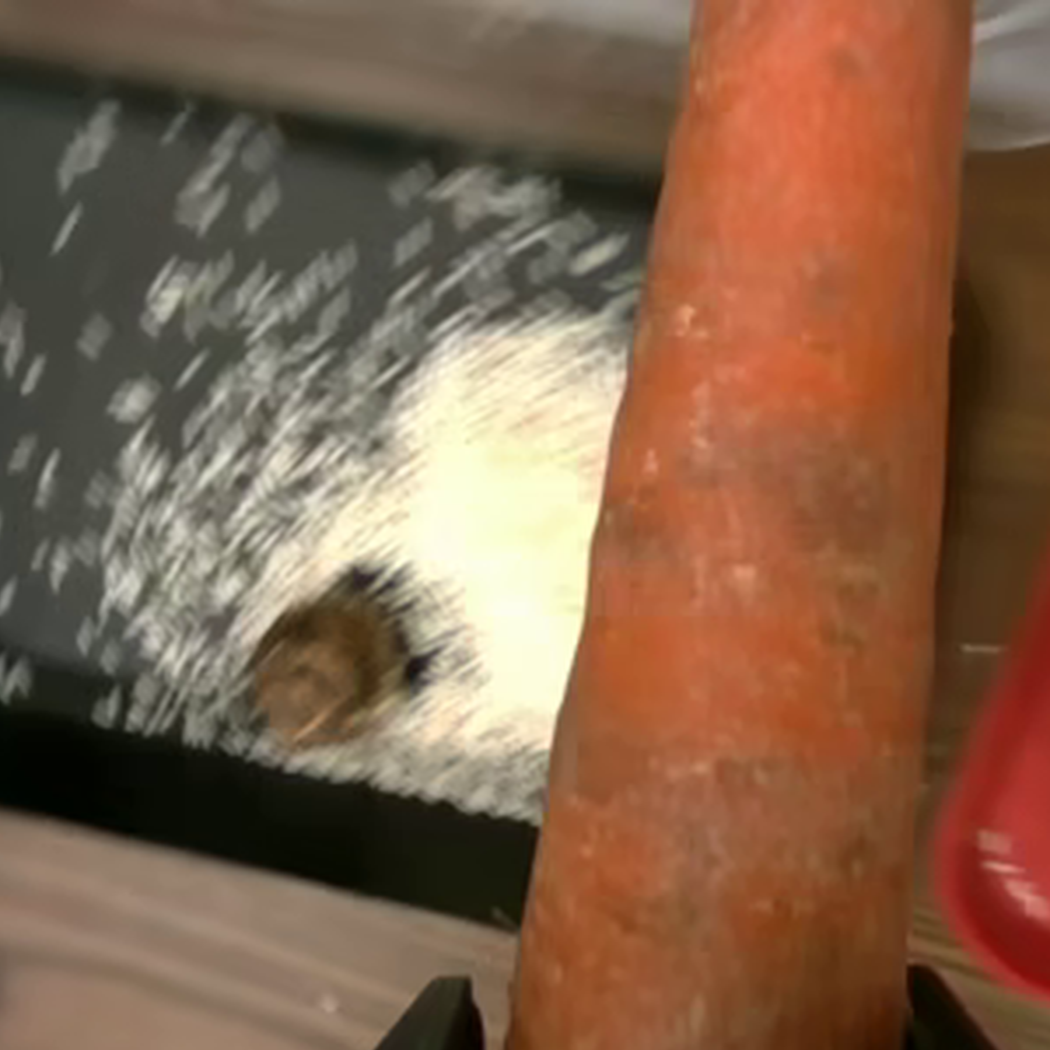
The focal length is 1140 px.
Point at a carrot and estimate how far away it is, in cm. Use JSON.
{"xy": [708, 999], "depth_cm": 7.8}
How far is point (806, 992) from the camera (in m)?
0.079
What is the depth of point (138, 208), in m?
0.278
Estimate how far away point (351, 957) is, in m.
0.351
